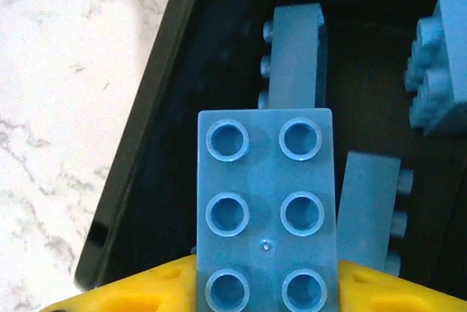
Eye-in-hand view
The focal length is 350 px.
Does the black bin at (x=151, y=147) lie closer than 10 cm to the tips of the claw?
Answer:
Yes
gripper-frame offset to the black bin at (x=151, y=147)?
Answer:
Left 3.7 cm / up 2.4 cm / forward 2.9 cm
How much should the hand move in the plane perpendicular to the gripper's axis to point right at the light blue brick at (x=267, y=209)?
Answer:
Left 0.0 cm / up 2.5 cm
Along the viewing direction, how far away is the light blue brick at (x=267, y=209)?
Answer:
7.8 cm
